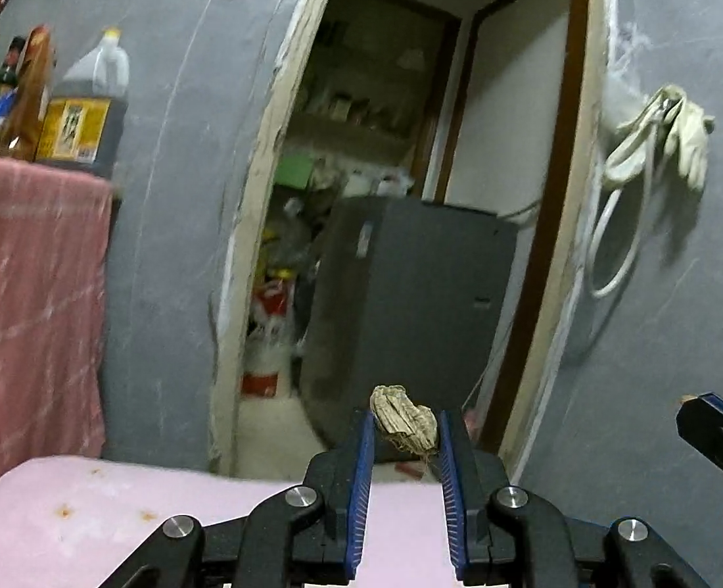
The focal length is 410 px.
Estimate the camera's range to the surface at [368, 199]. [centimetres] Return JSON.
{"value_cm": 120.9}
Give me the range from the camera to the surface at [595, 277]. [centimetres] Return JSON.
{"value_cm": 87.1}
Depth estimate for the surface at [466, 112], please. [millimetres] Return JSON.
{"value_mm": 1780}
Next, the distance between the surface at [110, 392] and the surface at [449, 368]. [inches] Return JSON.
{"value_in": 38.9}
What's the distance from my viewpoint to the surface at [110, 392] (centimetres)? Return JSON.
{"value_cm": 61.3}
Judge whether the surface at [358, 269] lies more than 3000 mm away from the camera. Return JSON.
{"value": false}
